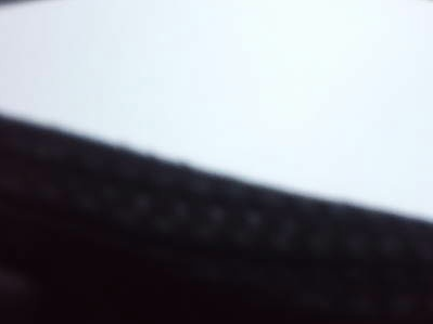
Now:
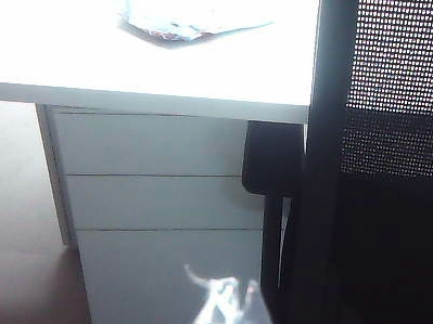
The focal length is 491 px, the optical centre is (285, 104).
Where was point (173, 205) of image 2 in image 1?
out of view
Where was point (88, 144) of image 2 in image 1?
out of view
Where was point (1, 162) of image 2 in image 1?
out of view
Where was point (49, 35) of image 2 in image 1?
out of view
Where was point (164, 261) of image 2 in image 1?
out of view
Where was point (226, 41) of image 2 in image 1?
out of view
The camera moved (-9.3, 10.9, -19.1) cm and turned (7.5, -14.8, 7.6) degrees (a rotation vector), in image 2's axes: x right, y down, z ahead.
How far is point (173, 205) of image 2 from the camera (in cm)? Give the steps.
In image 1: out of view, so can't triangulate
Estimated depth ≈ 97.2 cm
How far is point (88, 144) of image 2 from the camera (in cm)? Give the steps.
In image 1: out of view, so can't triangulate
Estimated depth ≈ 90.5 cm
